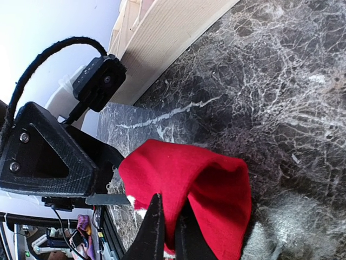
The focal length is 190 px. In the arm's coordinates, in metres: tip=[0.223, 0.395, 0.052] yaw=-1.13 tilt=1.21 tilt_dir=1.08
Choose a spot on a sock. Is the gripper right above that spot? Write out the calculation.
Sock: at (205, 178)
Spot straight below the gripper: (216, 192)
Offset right in the image ≈ -0.003 m
Offset up in the image ≈ 0.007 m
Image right, in the arm's axes = (cos(yaw), sin(yaw)) = (cos(-1.13), sin(-1.13)) = (0.427, -0.904)
Image up, in the arm's axes = (-sin(yaw), cos(yaw)) = (0.904, 0.427)
Move = offset right * image right + offset up * image up = -0.003 * (0.427, -0.904) + 0.007 * (0.904, 0.427) = (0.005, 0.006) m
Goal = tip + move = (0.223, 0.395) + (0.005, 0.006) = (0.228, 0.401) m
Distance to move = sqrt(0.005^2 + 0.006^2) = 0.008 m
Lined up (within 0.02 m)? 0.008 < 0.02, so yes
